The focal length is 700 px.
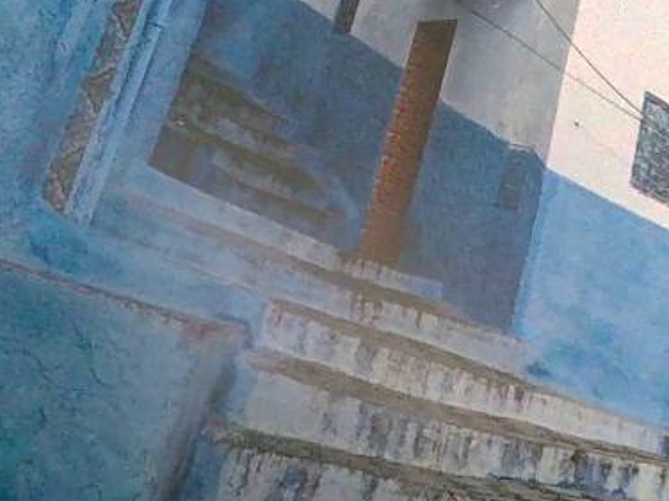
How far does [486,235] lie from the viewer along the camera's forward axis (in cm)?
12.9

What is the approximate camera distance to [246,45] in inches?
4.41

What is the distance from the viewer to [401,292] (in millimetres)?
121

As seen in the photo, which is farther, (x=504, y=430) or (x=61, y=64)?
(x=504, y=430)

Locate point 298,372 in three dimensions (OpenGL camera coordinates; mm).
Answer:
(-6, -20, -113)

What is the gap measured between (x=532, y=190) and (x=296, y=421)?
0.205 ft

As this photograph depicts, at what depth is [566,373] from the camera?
135 mm

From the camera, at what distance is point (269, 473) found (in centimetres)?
11.0

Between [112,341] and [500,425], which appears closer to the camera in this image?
[112,341]

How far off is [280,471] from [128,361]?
30mm

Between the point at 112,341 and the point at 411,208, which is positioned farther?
the point at 411,208

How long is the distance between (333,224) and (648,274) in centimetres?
7.1

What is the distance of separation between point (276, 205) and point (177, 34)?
0.030 meters

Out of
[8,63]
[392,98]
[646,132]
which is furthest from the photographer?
[646,132]

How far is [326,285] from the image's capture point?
11.6 cm

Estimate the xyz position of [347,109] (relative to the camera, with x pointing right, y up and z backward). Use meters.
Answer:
(0.002, 0.024, -0.119)

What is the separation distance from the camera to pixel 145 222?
10.4cm

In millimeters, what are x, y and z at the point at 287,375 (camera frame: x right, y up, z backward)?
(-8, -20, -112)

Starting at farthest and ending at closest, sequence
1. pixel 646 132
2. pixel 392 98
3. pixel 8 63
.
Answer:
pixel 646 132
pixel 392 98
pixel 8 63

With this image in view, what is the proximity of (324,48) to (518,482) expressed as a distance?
0.281ft

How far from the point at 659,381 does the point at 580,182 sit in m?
0.045

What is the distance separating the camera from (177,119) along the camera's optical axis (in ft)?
0.350

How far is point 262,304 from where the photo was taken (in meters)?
0.111
